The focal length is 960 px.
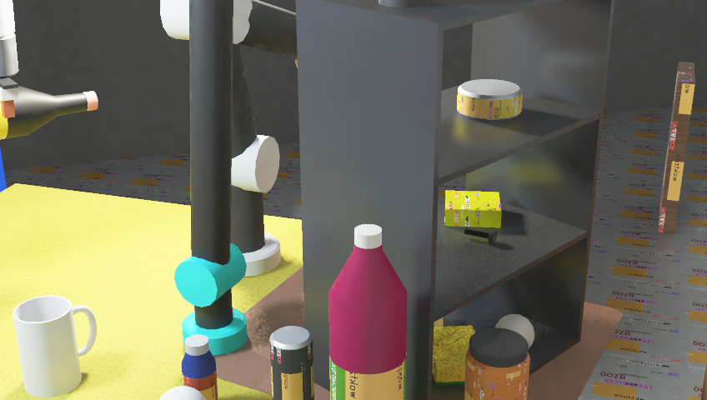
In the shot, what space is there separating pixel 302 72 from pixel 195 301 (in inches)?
15.53

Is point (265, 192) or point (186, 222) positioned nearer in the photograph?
point (265, 192)

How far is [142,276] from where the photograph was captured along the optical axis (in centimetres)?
161.9

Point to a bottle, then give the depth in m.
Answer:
[368,324], 1.038 m

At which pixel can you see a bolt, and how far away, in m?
(482, 234), 1.309 m

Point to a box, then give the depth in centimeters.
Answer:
(473, 209), 134.7 centimeters

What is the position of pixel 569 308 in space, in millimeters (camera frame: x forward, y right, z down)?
(1407, 316, 159)

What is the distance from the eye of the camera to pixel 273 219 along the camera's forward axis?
1833mm

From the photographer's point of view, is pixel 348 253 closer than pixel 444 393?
Yes

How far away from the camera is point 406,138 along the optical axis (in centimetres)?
106.5

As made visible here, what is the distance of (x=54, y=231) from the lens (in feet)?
5.867

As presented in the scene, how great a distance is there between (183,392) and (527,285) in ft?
1.810

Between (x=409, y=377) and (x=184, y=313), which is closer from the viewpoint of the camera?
(x=409, y=377)

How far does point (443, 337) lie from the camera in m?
1.357

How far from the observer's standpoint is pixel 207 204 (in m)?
1.307

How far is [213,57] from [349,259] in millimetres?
346

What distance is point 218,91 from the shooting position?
1.242 meters

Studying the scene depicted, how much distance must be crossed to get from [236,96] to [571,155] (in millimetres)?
516

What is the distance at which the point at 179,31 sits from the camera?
140.9 centimetres

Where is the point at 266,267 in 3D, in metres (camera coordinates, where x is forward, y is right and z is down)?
(1.618, -0.147, 0.113)
